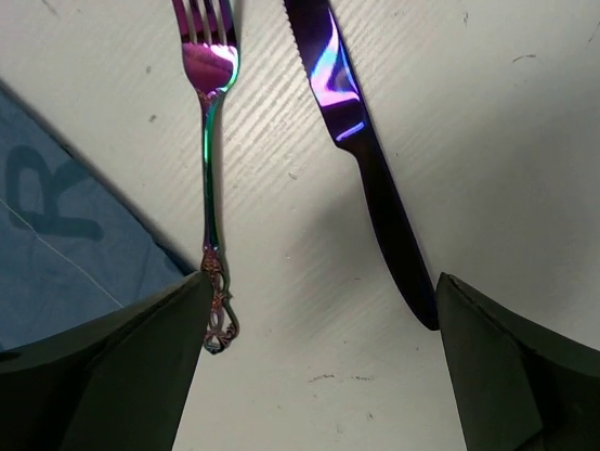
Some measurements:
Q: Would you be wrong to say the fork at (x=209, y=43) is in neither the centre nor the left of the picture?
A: yes
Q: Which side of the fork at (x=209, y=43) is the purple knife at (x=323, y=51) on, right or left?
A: right
